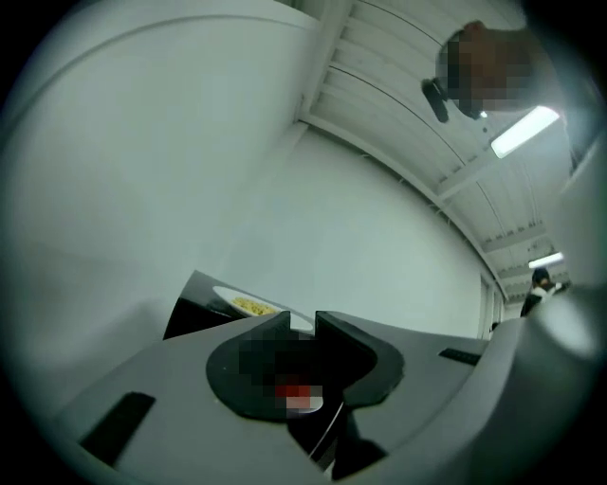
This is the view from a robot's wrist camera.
Input: Estimate the distance between the camera and pixel (409, 170).
(A) 1.32 m
(B) 0.61 m
(C) 0.28 m
(D) 0.13 m
Output: (A) 1.32 m
Input: Pixel (230, 178) vs pixel (340, 111): is the first one nearer the camera?
(A) No
(B) Yes
Output: (B) Yes
Input: what depth is pixel (430, 280) at
(A) 1.21 m
(B) 0.44 m
(C) 2.00 m
(D) 0.73 m
Output: (A) 1.21 m
